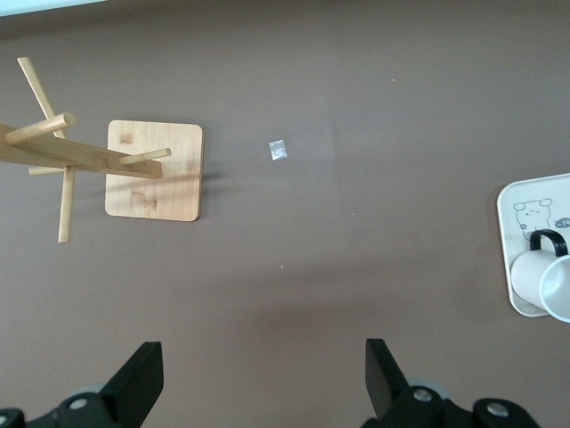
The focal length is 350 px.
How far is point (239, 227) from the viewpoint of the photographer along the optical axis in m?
0.582

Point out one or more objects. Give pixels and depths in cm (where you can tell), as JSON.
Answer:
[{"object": "small white scrap", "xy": [278, 150], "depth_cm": 57.1}, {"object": "cup", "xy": [548, 277]}]

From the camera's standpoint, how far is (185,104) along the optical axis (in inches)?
22.66

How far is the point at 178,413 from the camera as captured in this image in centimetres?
60.6

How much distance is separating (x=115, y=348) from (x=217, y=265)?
24.0 cm

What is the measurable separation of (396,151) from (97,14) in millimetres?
550

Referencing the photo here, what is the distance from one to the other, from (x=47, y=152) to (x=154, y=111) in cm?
29.0

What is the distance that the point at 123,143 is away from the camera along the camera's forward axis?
0.577 metres

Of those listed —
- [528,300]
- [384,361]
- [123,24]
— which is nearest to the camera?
[384,361]

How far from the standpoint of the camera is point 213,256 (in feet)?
1.925

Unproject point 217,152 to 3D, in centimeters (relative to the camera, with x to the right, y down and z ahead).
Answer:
(-11.7, -11.0, 57.7)

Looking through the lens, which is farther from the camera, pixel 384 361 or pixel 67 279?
pixel 67 279

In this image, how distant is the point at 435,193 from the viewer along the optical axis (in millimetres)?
559

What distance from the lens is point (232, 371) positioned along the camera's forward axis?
596 millimetres

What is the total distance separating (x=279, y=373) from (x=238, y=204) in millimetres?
297

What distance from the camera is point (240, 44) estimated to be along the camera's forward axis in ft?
1.849

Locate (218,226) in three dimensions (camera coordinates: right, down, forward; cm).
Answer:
(-11.7, 1.4, 58.4)

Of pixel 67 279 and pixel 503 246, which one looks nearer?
pixel 503 246
